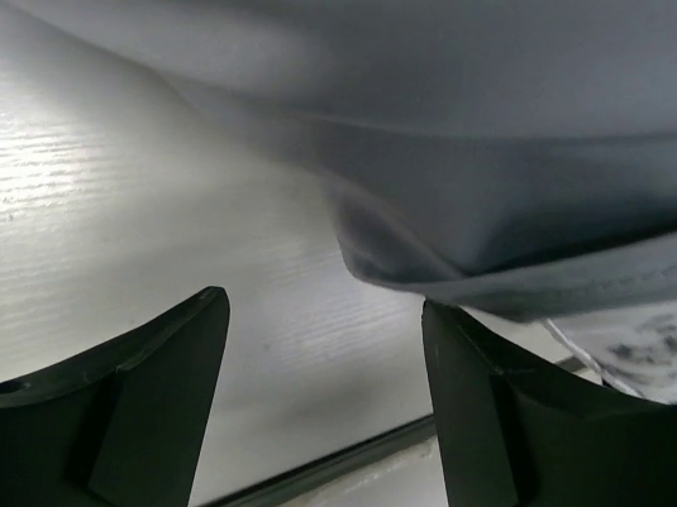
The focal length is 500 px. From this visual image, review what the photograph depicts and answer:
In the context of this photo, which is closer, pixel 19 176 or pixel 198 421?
pixel 198 421

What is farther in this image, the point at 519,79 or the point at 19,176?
the point at 19,176

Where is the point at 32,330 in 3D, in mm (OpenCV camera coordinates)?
(-113, 28, 183)

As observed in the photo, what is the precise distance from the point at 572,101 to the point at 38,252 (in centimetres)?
18.0

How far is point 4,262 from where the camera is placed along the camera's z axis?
0.581ft

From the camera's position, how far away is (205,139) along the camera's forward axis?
202 millimetres

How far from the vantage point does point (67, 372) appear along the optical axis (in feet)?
0.279

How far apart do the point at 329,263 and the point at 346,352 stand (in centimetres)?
4.3

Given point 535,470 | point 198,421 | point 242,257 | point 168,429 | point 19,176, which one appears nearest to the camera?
point 535,470

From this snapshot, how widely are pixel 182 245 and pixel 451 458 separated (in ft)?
0.446

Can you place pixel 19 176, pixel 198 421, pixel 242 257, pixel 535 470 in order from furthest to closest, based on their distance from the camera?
1. pixel 242 257
2. pixel 19 176
3. pixel 198 421
4. pixel 535 470

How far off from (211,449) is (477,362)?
16.0cm

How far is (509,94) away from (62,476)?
113 mm

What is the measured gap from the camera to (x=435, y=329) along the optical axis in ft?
0.421

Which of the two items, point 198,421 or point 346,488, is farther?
point 346,488

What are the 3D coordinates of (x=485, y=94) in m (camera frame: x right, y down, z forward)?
(0.035, -0.038, 0.118)

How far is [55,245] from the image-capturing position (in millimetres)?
183

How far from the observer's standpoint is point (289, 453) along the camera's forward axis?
0.753 feet

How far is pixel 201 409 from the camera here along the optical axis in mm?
126

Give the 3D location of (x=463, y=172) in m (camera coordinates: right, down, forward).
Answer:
(0.033, -0.021, 0.130)

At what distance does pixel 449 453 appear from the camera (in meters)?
0.112

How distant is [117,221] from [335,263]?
0.310ft

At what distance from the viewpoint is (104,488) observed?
76 mm
